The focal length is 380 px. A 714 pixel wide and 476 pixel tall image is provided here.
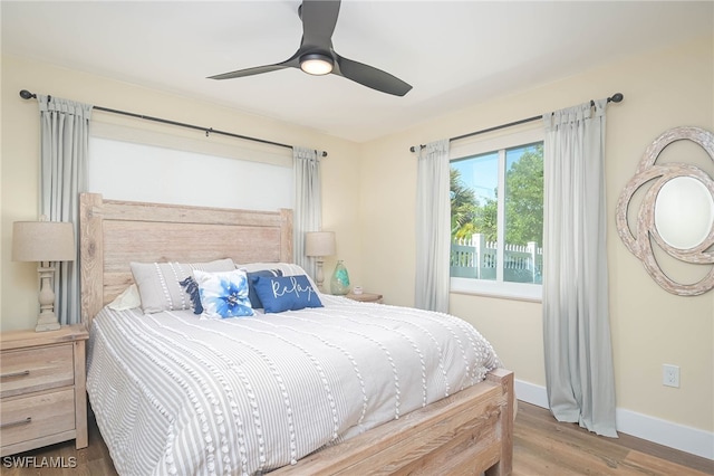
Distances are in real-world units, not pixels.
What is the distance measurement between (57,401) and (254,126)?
2664 millimetres

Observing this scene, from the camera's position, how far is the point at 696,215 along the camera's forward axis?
7.55ft

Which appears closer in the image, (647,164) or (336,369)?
(336,369)

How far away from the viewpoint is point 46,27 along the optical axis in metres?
2.27

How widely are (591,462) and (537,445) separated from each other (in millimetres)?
295

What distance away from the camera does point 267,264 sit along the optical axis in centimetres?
336

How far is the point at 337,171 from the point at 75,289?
8.96 ft

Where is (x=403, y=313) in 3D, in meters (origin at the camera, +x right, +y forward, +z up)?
(0.28, 2.33, -0.46)

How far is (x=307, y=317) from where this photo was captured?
230 cm

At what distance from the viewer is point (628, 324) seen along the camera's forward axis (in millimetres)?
2564

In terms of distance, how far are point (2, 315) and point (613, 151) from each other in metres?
4.27

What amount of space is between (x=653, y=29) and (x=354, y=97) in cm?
205

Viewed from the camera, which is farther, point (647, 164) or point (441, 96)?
point (441, 96)

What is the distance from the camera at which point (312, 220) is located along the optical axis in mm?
4102

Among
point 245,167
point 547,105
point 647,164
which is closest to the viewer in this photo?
point 647,164

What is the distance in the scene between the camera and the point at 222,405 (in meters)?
1.21

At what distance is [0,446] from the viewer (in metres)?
2.10

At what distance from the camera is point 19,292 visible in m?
2.60

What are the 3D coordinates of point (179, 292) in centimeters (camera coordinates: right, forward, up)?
(-125, 270, -38)

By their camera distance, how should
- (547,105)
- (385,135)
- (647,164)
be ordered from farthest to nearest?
(385,135)
(547,105)
(647,164)

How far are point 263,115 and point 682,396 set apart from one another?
3.90 meters

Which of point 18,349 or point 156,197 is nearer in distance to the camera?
point 18,349

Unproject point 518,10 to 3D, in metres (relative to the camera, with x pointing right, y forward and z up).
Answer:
(0.87, 2.07, 1.22)
